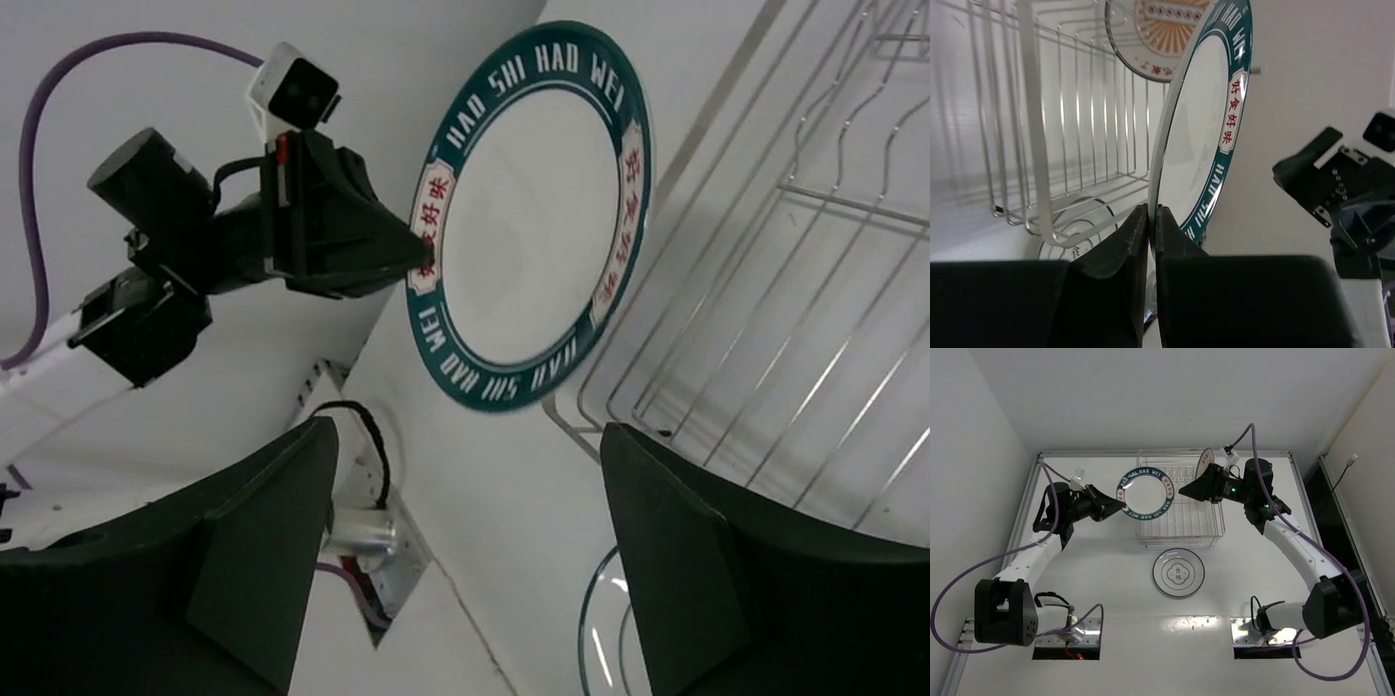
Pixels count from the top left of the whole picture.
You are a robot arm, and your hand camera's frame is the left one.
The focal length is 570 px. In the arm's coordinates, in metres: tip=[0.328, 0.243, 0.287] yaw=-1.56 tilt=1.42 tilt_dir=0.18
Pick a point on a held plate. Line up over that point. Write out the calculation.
Held plate: pixel (531, 217)
Where the gripper would land: (844, 550)
Error right in the picture ≈ -0.031 m
Error up in the picture ≈ 0.134 m
Picture right, in the arm's axes = (cos(yaw), sin(yaw)) = (cos(-1.56), sin(-1.56)) = (0.011, -1.000)
Picture up, in the arm's axes = (-sin(yaw), cos(yaw)) = (1.000, 0.011)
Move = error right × picture right + error up × picture up = -0.031 × (0.011, -1.000) + 0.134 × (1.000, 0.011) = (0.134, 0.032) m
Goal = tip + move = (0.328, 0.243) + (0.134, 0.032) = (0.462, 0.275) m
Length of the move = √(0.134² + 0.032²) = 0.138 m
Lined up to begin with (within 0.02 m)? 0.138 ≥ 0.02, so no
